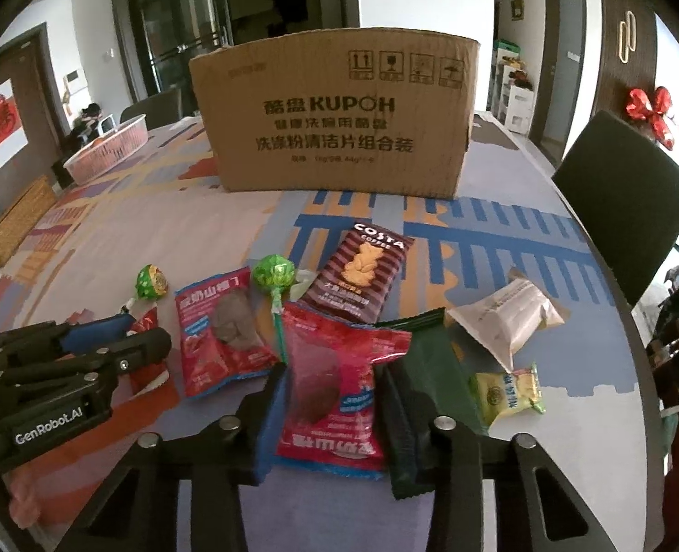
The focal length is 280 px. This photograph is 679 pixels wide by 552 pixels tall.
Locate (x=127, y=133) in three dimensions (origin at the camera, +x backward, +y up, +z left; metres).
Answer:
(-0.442, 0.333, 0.474)

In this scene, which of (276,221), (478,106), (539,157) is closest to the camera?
(276,221)

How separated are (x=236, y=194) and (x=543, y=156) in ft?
10.329

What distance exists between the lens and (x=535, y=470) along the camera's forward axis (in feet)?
0.156

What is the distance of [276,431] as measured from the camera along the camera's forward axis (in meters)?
0.082

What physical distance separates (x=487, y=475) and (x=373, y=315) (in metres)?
0.102

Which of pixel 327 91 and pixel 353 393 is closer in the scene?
pixel 353 393

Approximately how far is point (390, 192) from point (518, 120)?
3.494m

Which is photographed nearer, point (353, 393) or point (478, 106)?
point (353, 393)

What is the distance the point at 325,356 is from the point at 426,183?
0.183m

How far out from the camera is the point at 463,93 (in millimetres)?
157

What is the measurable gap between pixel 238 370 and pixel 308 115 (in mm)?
187

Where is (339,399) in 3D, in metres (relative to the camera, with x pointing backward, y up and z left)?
(-0.102, -0.047, 0.000)

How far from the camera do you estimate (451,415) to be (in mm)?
109

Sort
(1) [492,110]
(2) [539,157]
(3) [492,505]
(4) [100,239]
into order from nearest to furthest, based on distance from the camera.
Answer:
1. (3) [492,505]
2. (4) [100,239]
3. (2) [539,157]
4. (1) [492,110]

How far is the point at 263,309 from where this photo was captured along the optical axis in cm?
16.7

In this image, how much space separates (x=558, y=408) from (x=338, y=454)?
0.124m

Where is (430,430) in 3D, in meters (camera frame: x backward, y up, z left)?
(-0.070, -0.044, -0.027)

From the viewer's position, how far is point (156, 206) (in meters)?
0.278

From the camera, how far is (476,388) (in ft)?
0.399

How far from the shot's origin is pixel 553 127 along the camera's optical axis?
7.094ft

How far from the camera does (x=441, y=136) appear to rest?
0.621 ft

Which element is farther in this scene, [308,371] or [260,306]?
[260,306]
